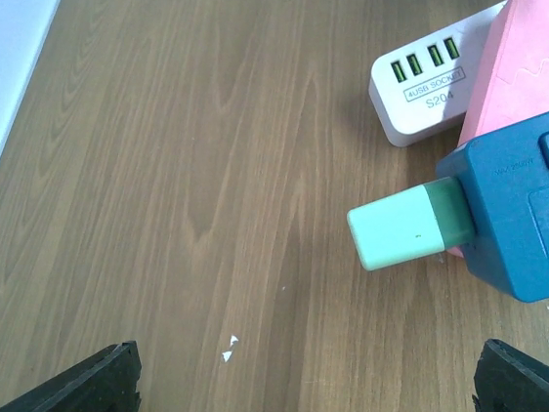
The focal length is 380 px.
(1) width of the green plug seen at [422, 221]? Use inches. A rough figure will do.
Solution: Close to 1 in.
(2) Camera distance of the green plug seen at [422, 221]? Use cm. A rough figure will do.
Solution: Depth: 14 cm.
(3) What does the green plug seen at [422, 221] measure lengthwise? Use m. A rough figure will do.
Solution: It comes to about 0.04 m.
